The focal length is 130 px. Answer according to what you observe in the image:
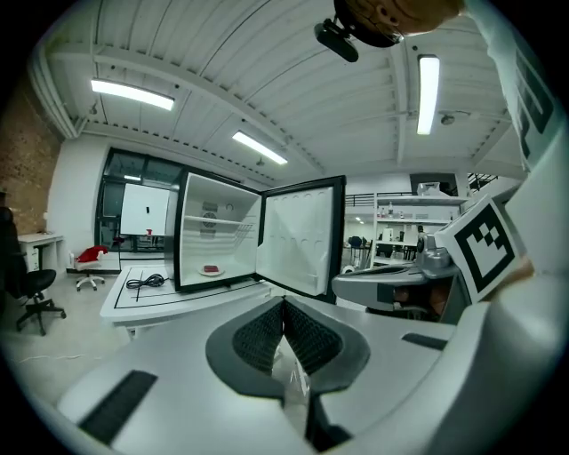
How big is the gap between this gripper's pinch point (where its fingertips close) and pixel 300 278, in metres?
0.420

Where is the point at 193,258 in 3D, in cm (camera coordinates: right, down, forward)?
(-46.4, 14.6, 61.1)

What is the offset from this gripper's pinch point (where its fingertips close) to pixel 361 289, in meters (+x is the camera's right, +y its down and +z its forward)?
(0.072, 0.008, 0.012)

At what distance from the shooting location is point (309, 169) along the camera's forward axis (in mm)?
3461

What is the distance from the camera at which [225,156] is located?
3.103 metres

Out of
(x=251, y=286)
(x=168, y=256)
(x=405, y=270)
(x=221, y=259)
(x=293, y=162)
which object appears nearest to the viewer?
(x=405, y=270)

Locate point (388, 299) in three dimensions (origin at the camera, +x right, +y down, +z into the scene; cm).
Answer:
(9.7, 6.5, 9.9)

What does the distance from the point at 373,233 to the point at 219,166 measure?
3.982m

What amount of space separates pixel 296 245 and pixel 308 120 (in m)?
2.285

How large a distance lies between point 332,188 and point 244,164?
3.787 metres

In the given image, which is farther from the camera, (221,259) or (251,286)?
(221,259)

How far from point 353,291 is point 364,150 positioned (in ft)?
10.762

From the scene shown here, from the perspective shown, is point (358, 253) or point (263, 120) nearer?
point (263, 120)

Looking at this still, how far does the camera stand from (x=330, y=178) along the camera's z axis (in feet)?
1.493

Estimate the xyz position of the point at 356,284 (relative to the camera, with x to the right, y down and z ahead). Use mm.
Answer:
(77, 58, 127)

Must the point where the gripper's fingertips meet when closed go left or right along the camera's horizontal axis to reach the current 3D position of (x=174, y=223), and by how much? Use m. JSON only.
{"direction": "left", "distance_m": 0.382}

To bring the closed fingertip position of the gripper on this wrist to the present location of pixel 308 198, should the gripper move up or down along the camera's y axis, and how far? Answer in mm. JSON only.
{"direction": "up", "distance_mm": 176}

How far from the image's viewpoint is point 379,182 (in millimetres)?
3210

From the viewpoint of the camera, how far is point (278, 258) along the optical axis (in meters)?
0.592

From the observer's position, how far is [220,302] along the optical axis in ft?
1.487

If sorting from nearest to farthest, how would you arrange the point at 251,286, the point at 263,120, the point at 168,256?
1. the point at 168,256
2. the point at 251,286
3. the point at 263,120

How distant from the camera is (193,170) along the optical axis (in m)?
0.423

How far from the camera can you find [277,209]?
2.038 feet

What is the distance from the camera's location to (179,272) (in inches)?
15.66

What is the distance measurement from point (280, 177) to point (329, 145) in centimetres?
218.2

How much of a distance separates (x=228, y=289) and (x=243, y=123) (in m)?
2.599

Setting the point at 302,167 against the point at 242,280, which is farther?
the point at 302,167
